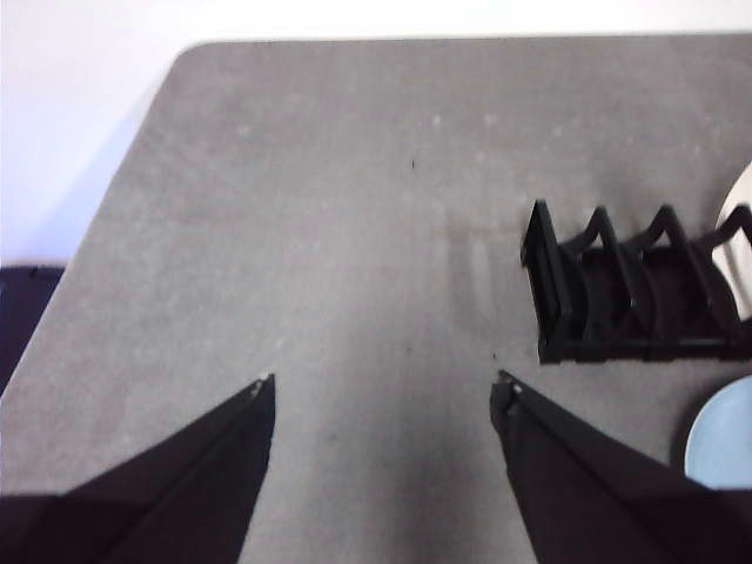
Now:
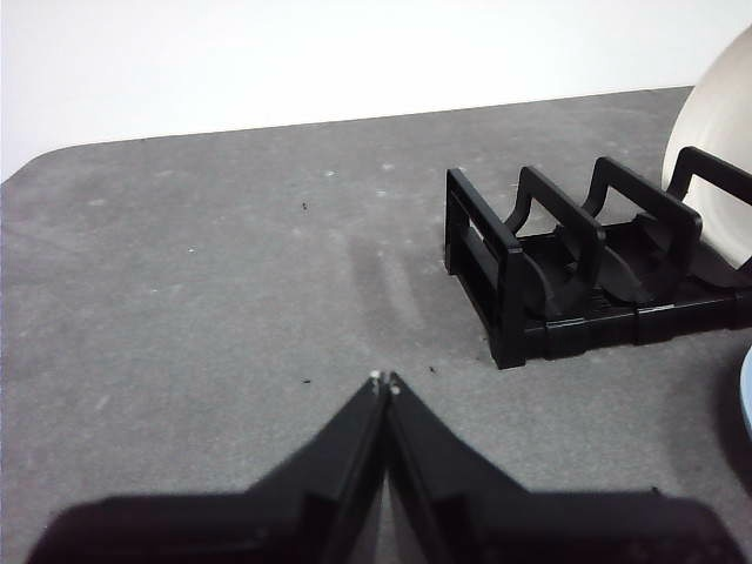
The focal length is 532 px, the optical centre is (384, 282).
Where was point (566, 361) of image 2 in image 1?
[589, 366]
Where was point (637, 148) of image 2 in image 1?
[729, 129]
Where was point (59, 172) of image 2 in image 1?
[204, 80]
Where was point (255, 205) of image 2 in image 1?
[373, 155]
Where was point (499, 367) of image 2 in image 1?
[541, 362]
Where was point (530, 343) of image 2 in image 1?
[567, 352]
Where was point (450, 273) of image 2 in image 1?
[523, 266]
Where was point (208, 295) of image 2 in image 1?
[340, 257]
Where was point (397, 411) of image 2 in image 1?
on the gripper
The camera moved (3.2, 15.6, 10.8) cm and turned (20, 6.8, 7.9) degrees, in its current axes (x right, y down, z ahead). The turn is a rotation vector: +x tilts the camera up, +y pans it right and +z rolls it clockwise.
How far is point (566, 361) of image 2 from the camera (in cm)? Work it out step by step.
Match in image 1: (589, 366)
Lens distortion: small
Corrected for the turn = (589, 366) rotated by (-20, -6.8, -7.9) degrees = (561, 539)
Parallax in y = 539 - 361 = 178 px
Pixels from centre = 539 - 282 = 257 px
Depth = (focal length * move down - pixels from centre * move ahead) / parallax = (532 * 15.6 - 257 * 10.8) / 178 = (8299.2 - 2775.6) / 178 = 5523.6 / 178 = 31.0 cm
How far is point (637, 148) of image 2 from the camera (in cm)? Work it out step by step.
Match in image 1: (729, 129)
Lens distortion: small
Corrected for the turn = (729, 129) rotated by (-20, -6.8, -7.9) degrees = (622, 285)
Parallax in y = 285 - 148 = 137 px
Pixels from centre = 285 - 282 = 3 px
Depth = (focal length * move down - pixels from centre * move ahead) / parallax = (532 * 15.6 - 3 * 10.8) / 137 = (8299.2 - 32.4) / 137 = 8266.8 / 137 = 60.3 cm
